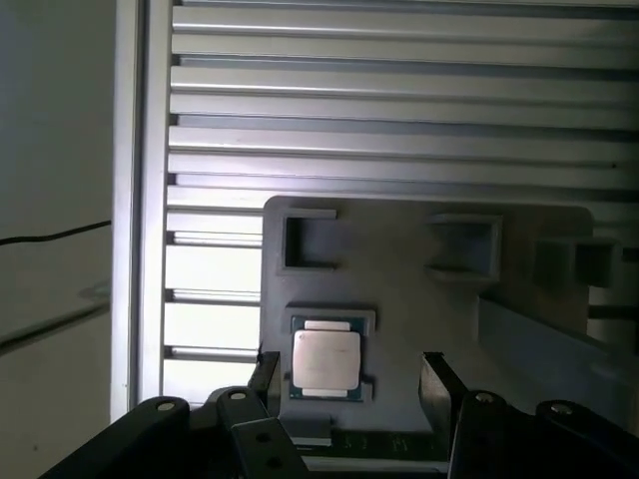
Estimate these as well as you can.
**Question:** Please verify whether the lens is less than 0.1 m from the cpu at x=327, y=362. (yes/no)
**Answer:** no

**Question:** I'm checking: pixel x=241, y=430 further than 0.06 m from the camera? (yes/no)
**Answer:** yes

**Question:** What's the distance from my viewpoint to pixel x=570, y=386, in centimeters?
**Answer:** 15.0 cm

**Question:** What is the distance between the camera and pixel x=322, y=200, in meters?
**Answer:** 0.260 m

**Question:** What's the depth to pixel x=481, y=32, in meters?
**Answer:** 0.258 m

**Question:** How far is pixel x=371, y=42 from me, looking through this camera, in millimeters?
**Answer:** 260 mm

